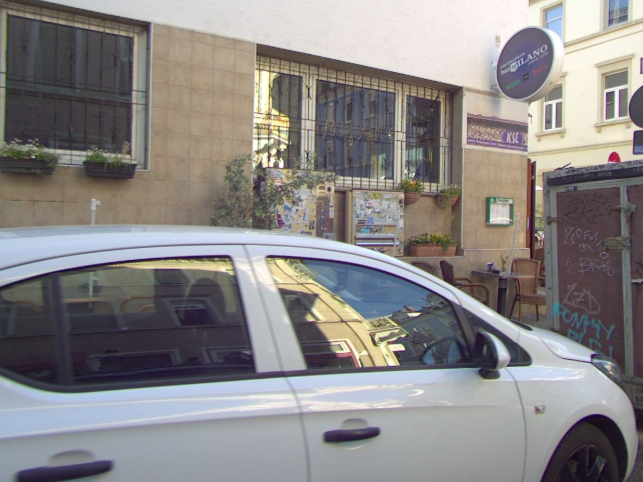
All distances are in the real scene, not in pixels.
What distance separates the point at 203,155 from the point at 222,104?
0.60m

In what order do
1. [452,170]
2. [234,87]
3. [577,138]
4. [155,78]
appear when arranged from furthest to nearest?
[577,138], [452,170], [234,87], [155,78]

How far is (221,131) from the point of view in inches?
222

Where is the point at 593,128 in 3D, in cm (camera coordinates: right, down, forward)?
(1143, -454, 2143)

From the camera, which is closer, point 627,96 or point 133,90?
point 133,90

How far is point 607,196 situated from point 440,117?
4.14 metres

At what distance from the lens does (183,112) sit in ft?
17.7

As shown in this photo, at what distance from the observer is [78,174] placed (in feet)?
16.1

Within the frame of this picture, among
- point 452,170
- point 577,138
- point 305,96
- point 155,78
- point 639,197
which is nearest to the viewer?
point 639,197

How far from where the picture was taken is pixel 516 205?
8168 millimetres

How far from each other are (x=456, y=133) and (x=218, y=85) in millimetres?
3727

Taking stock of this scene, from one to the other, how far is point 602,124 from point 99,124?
762 inches

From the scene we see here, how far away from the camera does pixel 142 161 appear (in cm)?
532

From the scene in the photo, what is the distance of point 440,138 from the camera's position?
7704 mm

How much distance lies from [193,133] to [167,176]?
1.75 feet

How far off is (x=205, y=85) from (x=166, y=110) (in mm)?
505

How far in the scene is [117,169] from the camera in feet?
16.2

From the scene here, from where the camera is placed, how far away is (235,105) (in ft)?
18.7

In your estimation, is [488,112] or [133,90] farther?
[488,112]

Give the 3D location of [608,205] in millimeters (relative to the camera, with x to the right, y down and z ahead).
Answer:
(2134, -256, 3821)

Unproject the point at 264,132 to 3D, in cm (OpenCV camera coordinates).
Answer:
(-149, -270, 1316)

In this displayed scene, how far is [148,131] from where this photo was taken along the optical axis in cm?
525
